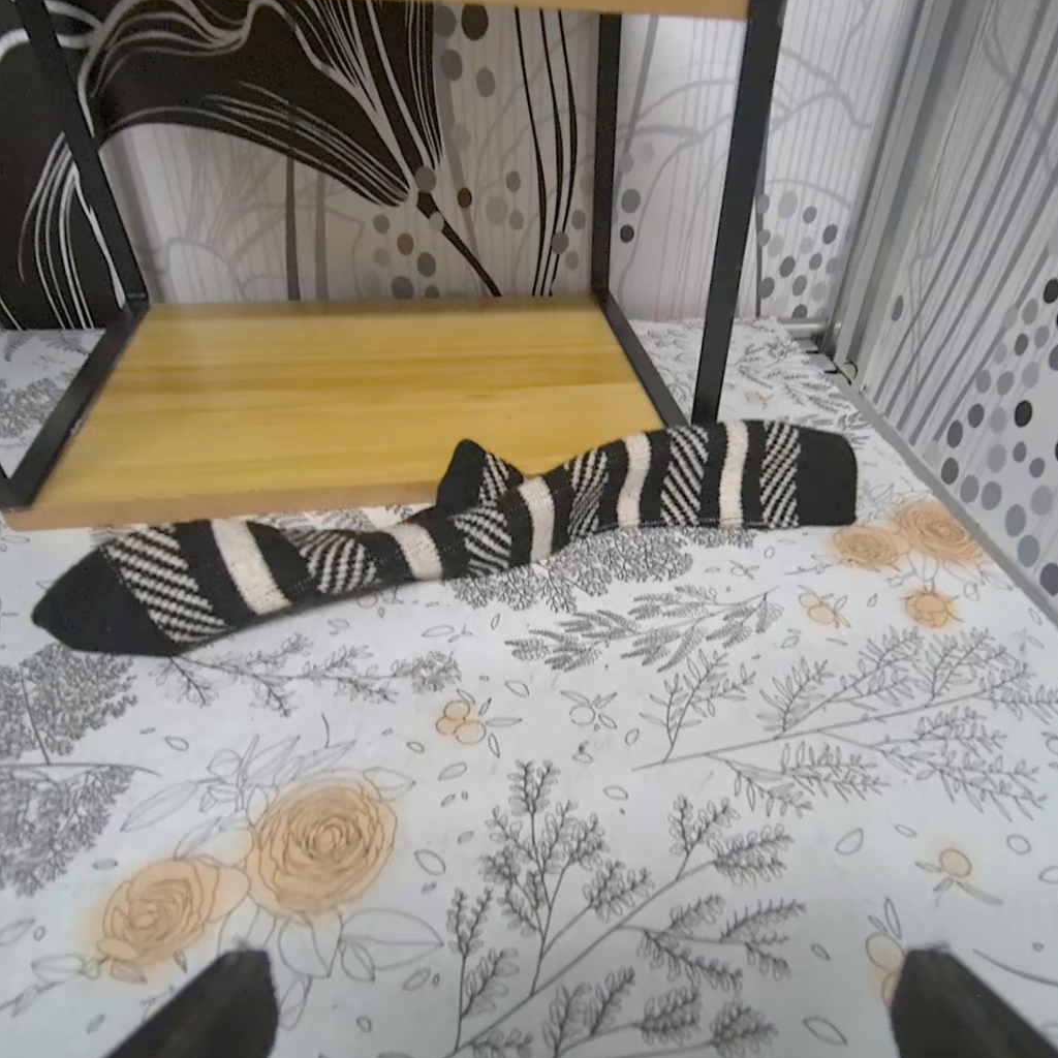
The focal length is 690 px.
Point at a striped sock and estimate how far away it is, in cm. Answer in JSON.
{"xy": [170, 586], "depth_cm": 22.8}
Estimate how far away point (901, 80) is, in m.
0.415
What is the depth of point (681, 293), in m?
0.481
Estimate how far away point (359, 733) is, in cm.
22.1
